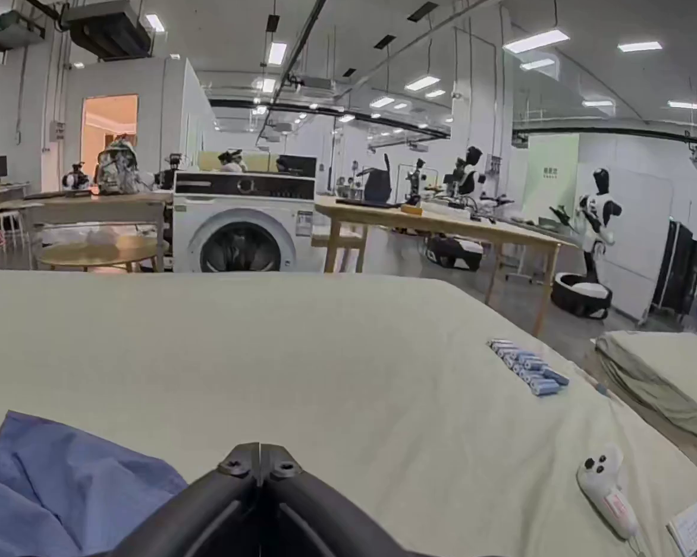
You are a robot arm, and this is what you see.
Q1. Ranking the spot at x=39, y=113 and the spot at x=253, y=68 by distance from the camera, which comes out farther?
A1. the spot at x=253, y=68

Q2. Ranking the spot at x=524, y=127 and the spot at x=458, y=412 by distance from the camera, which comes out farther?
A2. the spot at x=524, y=127

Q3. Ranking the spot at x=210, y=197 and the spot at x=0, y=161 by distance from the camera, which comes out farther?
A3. the spot at x=0, y=161

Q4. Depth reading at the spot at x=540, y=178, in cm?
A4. around 463 cm

